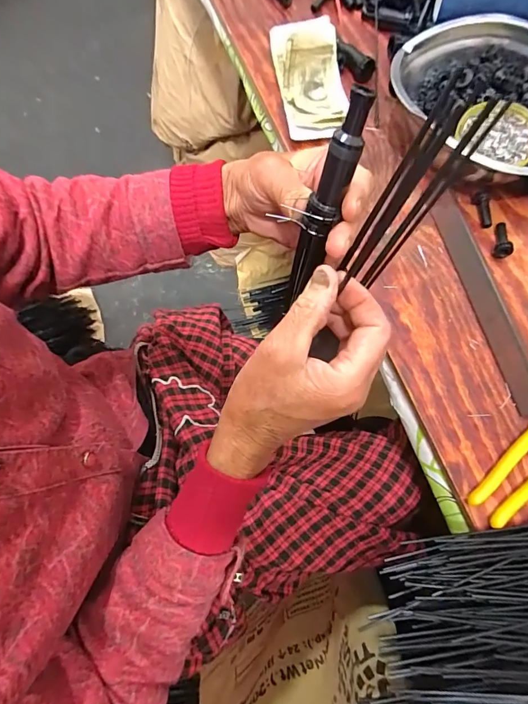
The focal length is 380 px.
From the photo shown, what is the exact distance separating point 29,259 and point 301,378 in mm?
261

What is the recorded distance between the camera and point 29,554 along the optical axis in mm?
214

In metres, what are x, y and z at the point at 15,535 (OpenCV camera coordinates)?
(-0.135, 0.101, 0.215)

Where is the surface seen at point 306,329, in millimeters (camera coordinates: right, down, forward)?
(26, -12, 227)

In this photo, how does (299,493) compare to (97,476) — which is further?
(299,493)

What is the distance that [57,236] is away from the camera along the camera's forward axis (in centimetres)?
34.8

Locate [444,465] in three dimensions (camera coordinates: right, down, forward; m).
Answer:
(0.168, 0.106, 0.334)

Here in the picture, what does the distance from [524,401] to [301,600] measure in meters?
0.638

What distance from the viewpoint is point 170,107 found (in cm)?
102.1

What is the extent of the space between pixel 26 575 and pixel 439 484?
33.2cm

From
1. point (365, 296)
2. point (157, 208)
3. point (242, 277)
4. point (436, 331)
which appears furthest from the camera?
point (242, 277)

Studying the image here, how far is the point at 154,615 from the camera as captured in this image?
244 mm

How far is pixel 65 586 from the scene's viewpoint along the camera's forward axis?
0.721 feet

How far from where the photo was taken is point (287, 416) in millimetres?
225

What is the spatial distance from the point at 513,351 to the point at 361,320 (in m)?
0.227

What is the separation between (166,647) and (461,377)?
0.332 metres

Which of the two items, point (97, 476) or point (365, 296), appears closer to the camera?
point (365, 296)

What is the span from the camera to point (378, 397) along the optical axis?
3.633 feet

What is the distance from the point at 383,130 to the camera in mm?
475

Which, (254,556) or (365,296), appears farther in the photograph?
(254,556)

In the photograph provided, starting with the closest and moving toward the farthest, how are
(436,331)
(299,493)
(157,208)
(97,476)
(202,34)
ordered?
(97,476)
(157,208)
(436,331)
(299,493)
(202,34)

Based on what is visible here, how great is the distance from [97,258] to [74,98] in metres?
1.933

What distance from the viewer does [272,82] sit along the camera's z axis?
50.4cm
